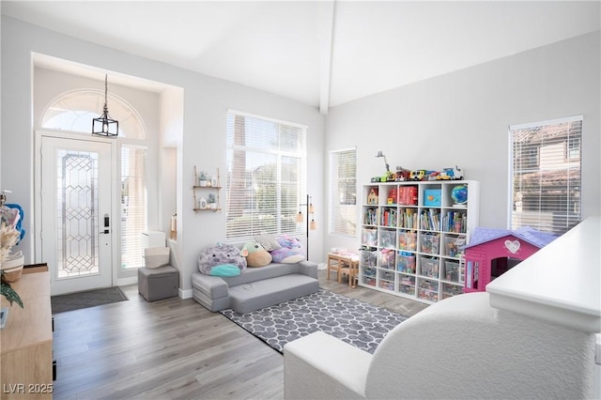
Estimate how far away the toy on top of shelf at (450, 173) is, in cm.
399.8
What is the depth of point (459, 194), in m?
3.916
